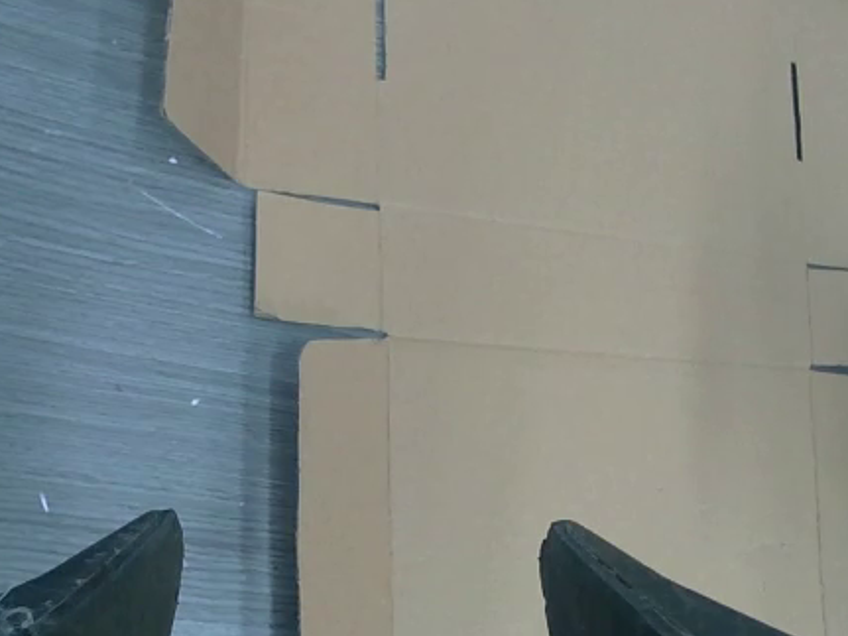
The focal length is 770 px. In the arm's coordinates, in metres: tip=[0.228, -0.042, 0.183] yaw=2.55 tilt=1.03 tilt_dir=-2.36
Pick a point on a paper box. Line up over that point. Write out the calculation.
Paper box: pixel (642, 186)
Spot straight below the gripper: (217, 522)
Error right in the picture ~ 0.212 m
Error up in the picture ~ 0.176 m
Picture right, in the arm's axes = (cos(yaw), sin(yaw)) = (cos(2.55), sin(2.55)) = (-0.830, 0.558)
Picture up, in the arm's axes = (-sin(yaw), cos(yaw)) = (-0.558, -0.830)
Move = error right * picture right + error up * picture up = 0.212 * (-0.830, 0.558) + 0.176 * (-0.558, -0.830) = (-0.274, -0.028) m
Goal = tip + move = (0.228, -0.042) + (-0.274, -0.028) = (-0.046, -0.070) m
Distance to move = sqrt((-0.274)**2 + (-0.028)**2) = 0.275 m
Lined up to begin with (within 0.02 m)? 0.275 >= 0.02, so no
